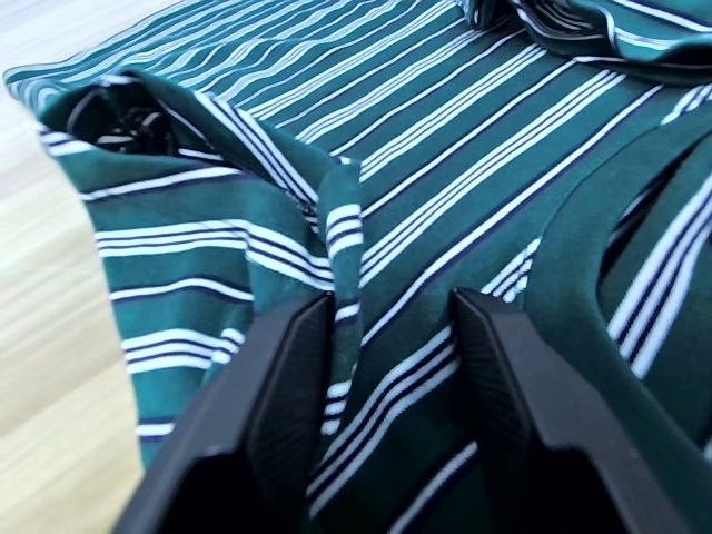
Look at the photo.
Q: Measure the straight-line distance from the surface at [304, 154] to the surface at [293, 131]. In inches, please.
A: Looks like 1.4 in.
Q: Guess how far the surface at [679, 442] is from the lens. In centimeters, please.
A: About 7.2 cm from the camera.
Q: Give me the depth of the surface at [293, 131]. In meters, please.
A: Roughly 0.151 m.
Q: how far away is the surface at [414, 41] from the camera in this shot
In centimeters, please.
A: About 17.4 cm from the camera.
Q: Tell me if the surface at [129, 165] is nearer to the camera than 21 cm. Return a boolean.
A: True
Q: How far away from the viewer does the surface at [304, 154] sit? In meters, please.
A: 0.123 m, roughly.
